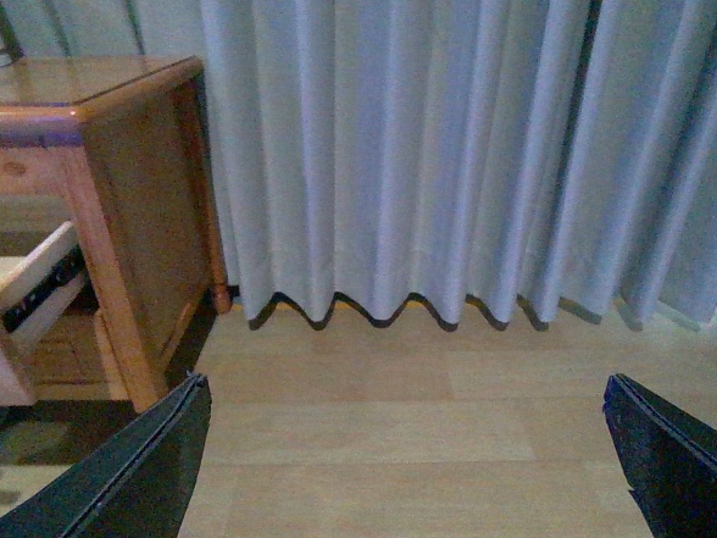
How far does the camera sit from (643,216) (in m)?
0.861

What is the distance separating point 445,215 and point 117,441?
32.18 inches

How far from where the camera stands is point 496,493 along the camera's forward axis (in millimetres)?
683

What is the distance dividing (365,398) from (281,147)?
0.461m

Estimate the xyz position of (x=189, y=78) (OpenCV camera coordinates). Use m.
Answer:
(-0.252, -0.284, 0.732)

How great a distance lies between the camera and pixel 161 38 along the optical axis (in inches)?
29.59

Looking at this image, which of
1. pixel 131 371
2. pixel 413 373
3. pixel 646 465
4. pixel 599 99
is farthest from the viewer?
pixel 413 373

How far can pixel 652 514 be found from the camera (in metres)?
0.084

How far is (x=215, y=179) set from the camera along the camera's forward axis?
866 millimetres

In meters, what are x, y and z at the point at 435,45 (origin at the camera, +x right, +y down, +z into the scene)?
(0.118, -0.340, 0.745)

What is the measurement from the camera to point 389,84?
2.422ft

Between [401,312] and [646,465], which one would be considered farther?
[401,312]

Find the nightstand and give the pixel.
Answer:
[134,205]

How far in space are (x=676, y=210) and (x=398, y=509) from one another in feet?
2.195

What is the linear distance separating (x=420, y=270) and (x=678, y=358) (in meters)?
0.554

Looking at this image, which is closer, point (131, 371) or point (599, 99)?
point (131, 371)

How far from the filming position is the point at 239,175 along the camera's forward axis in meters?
0.822

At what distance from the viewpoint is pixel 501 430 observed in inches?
31.14
